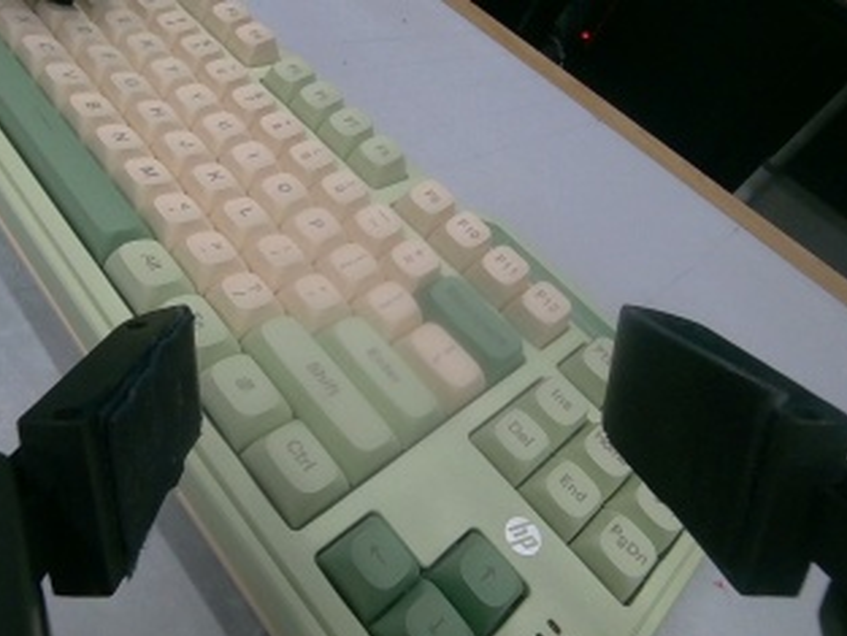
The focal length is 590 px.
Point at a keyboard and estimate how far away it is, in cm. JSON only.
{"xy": [423, 507], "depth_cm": 15.0}
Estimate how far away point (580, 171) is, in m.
0.36
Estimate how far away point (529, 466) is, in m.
0.16
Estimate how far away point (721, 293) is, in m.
0.32
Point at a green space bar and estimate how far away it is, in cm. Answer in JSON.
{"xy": [101, 215], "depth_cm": 17.3}
